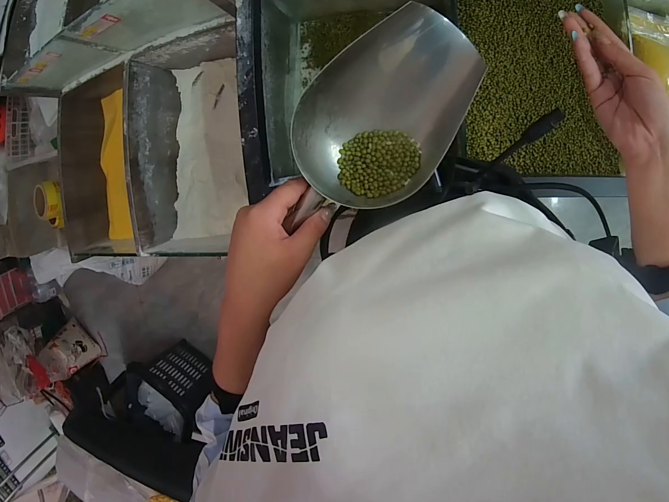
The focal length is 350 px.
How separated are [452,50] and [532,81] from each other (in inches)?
12.84

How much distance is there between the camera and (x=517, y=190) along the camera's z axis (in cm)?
27.1

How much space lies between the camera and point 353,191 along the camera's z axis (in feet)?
0.976

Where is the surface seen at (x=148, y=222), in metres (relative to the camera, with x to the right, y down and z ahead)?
(-0.395, -0.052, 0.650)

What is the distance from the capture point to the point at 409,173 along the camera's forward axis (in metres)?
0.284

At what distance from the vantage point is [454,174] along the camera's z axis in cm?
29.1

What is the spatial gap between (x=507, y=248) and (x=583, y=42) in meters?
0.186

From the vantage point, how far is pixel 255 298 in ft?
0.850

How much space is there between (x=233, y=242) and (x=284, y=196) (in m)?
0.058

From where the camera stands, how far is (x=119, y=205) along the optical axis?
0.821 meters

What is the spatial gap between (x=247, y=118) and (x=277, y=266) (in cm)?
30.5

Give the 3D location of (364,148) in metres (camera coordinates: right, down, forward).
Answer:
(0.025, -0.090, 0.294)

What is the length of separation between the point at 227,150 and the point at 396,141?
53.0 centimetres

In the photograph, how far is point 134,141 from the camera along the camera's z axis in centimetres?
58.9

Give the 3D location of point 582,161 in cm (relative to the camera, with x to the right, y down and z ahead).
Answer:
(38.0, -13.6, 41.9)

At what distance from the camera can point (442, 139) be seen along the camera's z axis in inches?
10.12

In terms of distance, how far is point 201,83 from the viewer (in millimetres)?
706

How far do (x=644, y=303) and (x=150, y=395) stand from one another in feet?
5.869
